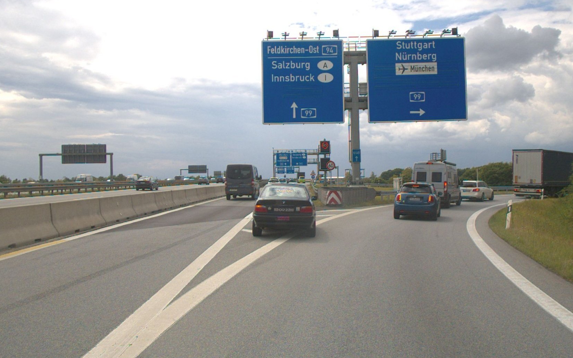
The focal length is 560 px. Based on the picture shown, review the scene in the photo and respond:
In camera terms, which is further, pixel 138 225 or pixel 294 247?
pixel 138 225

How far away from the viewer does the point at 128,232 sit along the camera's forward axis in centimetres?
1541

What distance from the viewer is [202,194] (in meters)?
37.0

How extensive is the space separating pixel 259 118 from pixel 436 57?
13.1 m

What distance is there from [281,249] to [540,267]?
503cm

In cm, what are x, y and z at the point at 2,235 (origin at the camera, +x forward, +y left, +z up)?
(1168, 590, -112)

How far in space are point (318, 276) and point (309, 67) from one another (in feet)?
105

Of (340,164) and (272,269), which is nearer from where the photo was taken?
(272,269)

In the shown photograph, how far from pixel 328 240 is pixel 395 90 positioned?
2753cm

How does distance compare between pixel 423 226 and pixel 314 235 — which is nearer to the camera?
pixel 314 235

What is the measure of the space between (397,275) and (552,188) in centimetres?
4517

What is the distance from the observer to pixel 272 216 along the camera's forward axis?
13846 mm

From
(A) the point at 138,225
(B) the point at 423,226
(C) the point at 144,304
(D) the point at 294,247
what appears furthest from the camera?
(B) the point at 423,226

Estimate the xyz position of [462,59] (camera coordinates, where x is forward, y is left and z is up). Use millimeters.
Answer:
(39505, -12441, 8024)

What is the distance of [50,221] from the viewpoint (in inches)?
550

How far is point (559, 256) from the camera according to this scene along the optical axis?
10.7 m

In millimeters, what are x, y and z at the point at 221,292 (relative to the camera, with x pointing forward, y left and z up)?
(7521, 874, -1450)

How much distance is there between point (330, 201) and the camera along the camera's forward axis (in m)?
29.6

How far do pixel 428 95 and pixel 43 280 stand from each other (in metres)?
34.7

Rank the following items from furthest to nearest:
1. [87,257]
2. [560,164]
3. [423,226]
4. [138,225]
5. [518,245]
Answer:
[560,164] > [423,226] > [138,225] > [518,245] > [87,257]

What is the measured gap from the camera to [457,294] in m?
7.54

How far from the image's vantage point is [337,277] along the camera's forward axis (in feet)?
29.1

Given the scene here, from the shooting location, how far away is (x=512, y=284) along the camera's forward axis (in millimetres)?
8511
